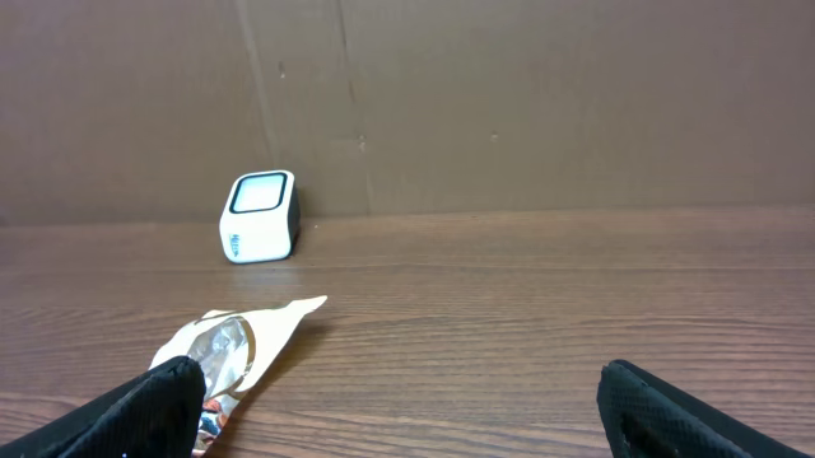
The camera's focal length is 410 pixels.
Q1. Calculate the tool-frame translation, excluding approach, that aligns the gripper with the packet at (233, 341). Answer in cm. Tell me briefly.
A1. Move the gripper 14.1cm left and 15.4cm down.

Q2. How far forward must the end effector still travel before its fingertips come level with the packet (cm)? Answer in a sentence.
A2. In the pointing direction, the distance still to close between the jaws and the packet is 19.5cm.

